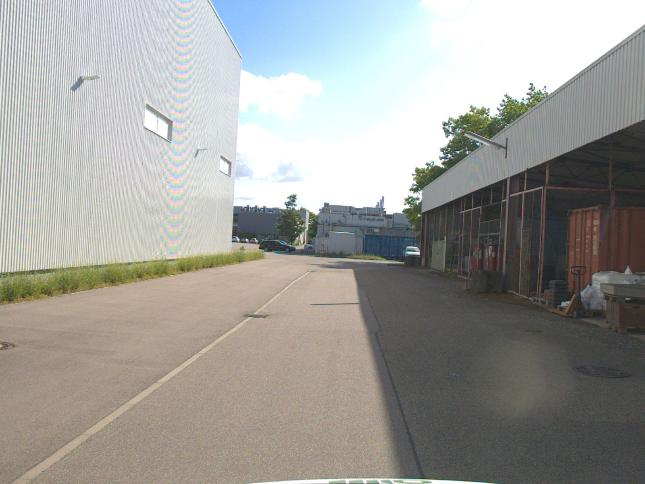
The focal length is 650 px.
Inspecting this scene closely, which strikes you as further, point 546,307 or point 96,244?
point 96,244

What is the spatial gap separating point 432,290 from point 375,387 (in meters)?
16.3

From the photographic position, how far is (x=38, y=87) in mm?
18371

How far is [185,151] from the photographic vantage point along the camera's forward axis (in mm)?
34545

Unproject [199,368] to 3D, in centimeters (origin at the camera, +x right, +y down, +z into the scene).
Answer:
(-152, 149, 813)

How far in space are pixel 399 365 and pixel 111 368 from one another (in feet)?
11.5

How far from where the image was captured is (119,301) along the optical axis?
589 inches

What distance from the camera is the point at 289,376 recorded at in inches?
297

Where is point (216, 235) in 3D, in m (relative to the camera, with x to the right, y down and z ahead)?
(-7.07, -0.41, 43.65)

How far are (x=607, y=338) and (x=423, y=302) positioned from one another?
6878mm

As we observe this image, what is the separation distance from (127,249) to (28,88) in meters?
9.54

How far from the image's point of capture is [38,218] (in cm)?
1868

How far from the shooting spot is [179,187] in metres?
33.8

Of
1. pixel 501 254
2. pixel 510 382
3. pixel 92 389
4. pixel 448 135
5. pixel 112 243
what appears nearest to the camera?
pixel 92 389

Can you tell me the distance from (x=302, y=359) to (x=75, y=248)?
14925 mm

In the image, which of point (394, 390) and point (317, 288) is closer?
point (394, 390)

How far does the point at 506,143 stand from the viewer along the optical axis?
23.1 meters

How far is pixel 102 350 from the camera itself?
8825mm

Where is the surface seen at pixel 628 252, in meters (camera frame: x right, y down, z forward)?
(7.69, 0.24, 16.08)

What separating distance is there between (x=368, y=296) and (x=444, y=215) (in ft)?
69.6

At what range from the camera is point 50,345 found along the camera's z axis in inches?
349

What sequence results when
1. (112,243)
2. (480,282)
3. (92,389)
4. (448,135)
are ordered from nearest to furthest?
1. (92,389)
2. (480,282)
3. (112,243)
4. (448,135)

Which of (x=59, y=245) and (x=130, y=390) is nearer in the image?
(x=130, y=390)
